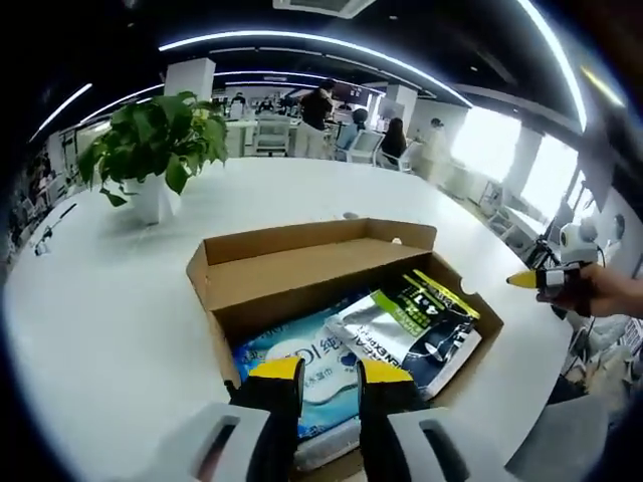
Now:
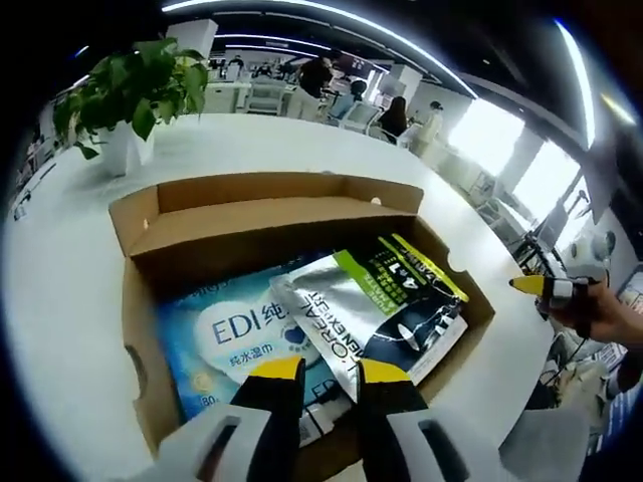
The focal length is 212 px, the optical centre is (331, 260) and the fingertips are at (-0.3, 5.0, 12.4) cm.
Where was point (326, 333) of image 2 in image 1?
[373, 355]
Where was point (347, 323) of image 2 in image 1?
[387, 347]
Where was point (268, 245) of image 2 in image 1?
[319, 292]
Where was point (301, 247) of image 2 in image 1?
[345, 291]
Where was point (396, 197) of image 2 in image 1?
[413, 236]
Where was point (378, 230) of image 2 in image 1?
[402, 269]
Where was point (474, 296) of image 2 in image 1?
[485, 313]
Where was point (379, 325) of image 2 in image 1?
[410, 346]
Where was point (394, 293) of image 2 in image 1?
[420, 320]
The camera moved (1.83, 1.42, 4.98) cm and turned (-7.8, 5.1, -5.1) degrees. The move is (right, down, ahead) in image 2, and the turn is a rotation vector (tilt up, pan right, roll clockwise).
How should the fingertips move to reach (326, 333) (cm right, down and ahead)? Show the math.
Match in image 1: (373, 355)
Lens distortion: too large to triangulate
Depth by eye ≈ 13.8 cm
Right of the camera ≈ -0.3 cm
Down from the camera ≈ 4.9 cm
From the fingertips = (right, down, depth) - fingertips = (-0.3, 4.9, 13.8) - (-0.3, 5.0, 12.4) = (0.0, -0.1, 1.4) cm
Between the fingers? maybe
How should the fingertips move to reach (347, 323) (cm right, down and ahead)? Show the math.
Match in image 1: (387, 347)
Lens distortion: too large to triangulate
Depth by eye ≈ 14.5 cm
Right of the camera = (x - centre x) * depth / focal length = (347 - 331) * 14.5 / 212 = 1.1 cm
Down from the camera = (y - centre y) * depth / focal length = (323 - 260) * 14.5 / 212 = 4.3 cm
From the fingertips = (right, down, depth) - fingertips = (1.1, 4.3, 14.5) - (-0.3, 5.0, 12.4) = (1.4, -0.7, 2.1) cm
Between the fingers? no
